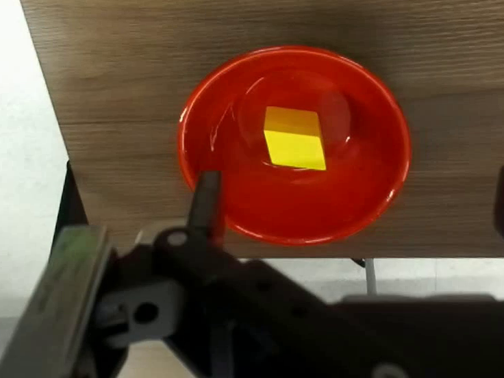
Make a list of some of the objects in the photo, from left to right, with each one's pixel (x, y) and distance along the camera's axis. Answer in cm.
1. yellow block: [293, 137], 34.5 cm
2. red bowl: [366, 134], 37.2 cm

